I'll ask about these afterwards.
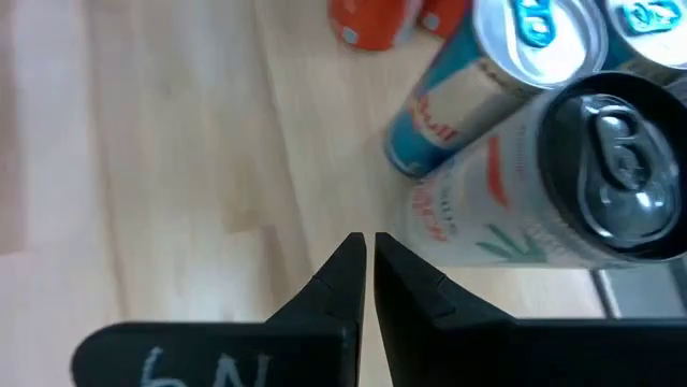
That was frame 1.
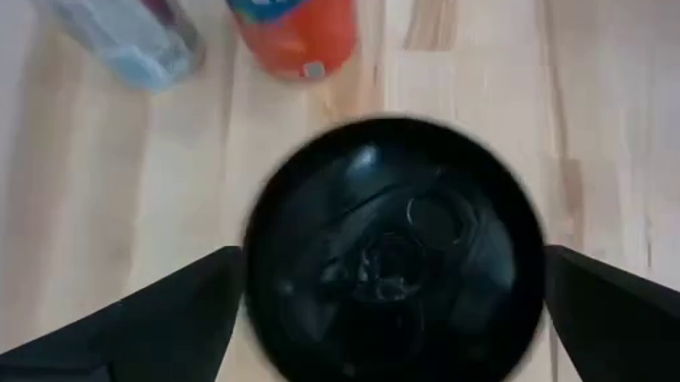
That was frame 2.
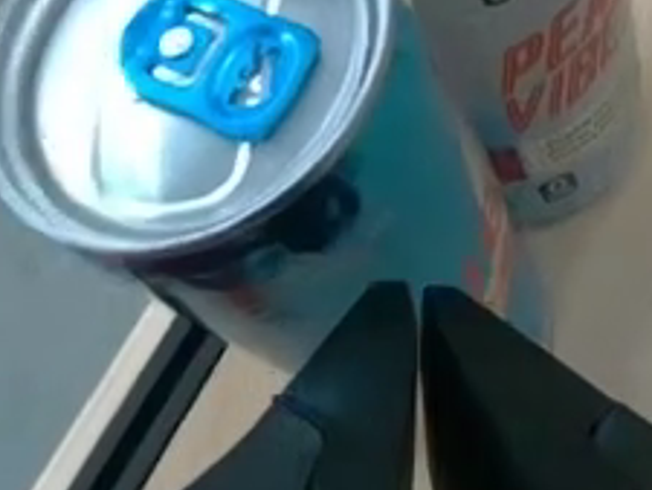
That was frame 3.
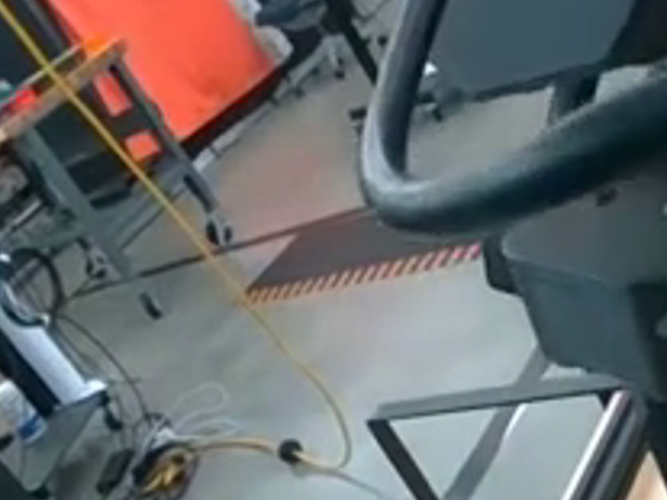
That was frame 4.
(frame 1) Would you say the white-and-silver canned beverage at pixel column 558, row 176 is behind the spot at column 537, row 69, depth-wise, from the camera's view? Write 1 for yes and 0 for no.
0

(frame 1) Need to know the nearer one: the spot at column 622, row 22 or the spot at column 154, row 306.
the spot at column 622, row 22

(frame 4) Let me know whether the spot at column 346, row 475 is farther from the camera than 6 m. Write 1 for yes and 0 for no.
0

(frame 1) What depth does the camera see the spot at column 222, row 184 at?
0.277 m

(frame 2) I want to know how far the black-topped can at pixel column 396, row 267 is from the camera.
0.113 m

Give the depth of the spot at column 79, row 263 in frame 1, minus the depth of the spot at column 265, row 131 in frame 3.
0.154 m

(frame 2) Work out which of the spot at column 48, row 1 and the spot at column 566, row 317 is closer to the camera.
the spot at column 566, row 317

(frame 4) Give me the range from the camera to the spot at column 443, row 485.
2.270 m

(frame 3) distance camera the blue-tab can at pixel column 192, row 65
0.102 m

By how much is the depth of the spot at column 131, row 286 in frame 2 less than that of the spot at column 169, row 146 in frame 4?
4.734 m

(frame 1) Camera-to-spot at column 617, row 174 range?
0.095 m

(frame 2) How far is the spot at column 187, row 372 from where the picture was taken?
0.080 m

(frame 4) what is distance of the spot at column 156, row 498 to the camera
2.972 m

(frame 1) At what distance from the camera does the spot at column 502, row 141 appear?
0.124 m

